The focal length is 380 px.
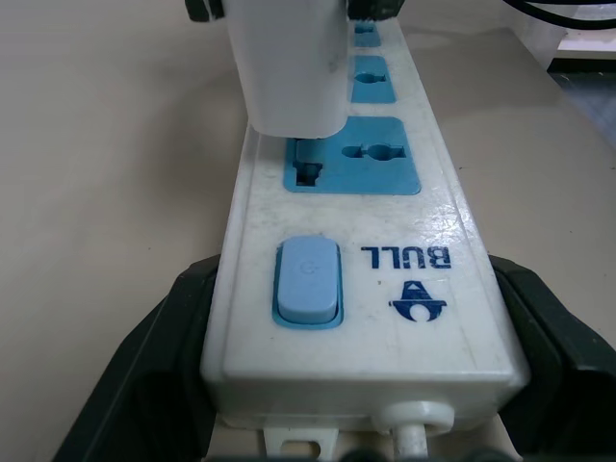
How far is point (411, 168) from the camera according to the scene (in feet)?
0.326

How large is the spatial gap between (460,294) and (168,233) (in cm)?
8.8

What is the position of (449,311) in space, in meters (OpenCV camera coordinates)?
(0.027, 0.015, 0.071)

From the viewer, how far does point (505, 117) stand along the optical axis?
0.571 ft

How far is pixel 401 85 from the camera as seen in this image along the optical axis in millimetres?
132

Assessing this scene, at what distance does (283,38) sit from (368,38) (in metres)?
0.109

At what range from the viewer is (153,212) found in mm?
126

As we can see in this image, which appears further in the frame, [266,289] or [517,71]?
[517,71]

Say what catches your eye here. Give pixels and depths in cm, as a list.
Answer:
- long white plastic power strip (385, 279): 7.6 cm

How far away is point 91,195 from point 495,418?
138 millimetres

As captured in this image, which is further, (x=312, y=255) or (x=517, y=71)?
(x=517, y=71)

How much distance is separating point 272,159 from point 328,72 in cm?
3.2

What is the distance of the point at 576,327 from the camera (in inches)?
2.55

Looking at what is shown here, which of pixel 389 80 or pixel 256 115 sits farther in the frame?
pixel 389 80

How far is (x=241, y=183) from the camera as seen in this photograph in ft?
0.312

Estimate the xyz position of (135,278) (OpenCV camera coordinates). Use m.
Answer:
(-0.050, 0.013, 0.110)

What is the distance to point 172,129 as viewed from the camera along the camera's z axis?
157mm

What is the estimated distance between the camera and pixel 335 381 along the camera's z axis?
0.212ft
